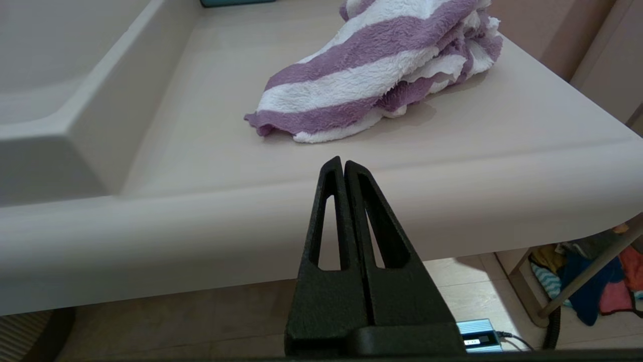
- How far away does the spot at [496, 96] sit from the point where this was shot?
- That's 10.4 inches.
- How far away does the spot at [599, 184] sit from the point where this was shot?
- That's 8.1 inches.
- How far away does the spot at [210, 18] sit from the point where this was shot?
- That's 16.5 inches.
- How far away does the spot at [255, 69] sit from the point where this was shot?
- That's 12.6 inches.
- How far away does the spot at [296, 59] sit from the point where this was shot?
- That's 13.0 inches.
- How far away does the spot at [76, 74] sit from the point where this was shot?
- That's 16.2 inches.
